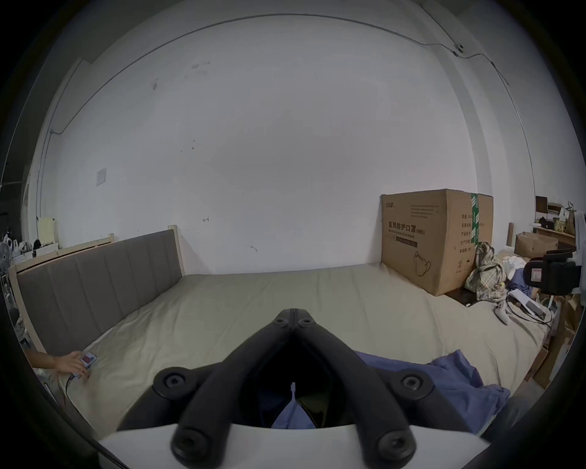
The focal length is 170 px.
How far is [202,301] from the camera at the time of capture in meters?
0.742

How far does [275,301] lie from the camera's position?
0.753m

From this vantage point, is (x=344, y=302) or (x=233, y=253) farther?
(x=233, y=253)

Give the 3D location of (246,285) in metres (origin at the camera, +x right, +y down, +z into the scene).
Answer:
(-0.268, 0.288, 0.935)

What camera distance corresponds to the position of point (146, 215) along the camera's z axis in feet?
3.549

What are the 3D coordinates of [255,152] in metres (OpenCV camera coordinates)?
(-0.253, -0.547, 1.051)

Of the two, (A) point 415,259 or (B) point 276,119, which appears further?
(B) point 276,119

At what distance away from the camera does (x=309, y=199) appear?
3.642ft

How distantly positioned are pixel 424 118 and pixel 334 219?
1.273 meters

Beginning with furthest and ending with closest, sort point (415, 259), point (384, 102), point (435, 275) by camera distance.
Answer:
point (384, 102) → point (415, 259) → point (435, 275)

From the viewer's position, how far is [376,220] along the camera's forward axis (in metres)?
1.148

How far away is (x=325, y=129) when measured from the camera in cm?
103.2

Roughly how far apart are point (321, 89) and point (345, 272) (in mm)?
1322

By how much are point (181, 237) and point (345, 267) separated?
3.950 ft

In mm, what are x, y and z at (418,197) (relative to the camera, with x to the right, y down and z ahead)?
(645, -193, 731)

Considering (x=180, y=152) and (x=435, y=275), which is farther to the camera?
(x=180, y=152)

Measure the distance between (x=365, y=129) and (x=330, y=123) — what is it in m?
0.263

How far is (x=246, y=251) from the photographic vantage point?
1.150 meters

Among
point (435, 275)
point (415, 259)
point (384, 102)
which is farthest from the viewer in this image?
point (384, 102)

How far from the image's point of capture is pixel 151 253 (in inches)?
31.20

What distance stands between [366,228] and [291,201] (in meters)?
0.555

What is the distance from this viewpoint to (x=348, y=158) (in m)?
1.070

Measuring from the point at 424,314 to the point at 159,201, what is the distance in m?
1.749
